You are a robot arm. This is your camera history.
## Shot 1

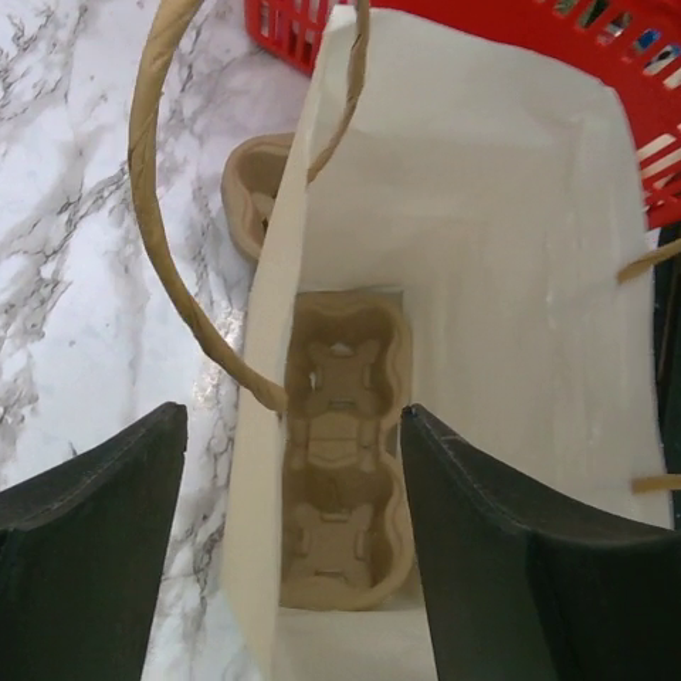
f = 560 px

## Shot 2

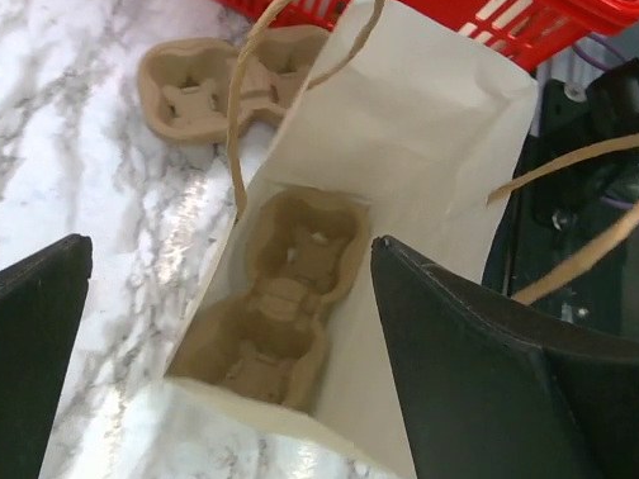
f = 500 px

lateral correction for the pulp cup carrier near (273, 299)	right 2.5 cm
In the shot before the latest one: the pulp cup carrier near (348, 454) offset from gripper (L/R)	right 2.8 cm
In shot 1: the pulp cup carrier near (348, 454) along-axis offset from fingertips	10.5 cm
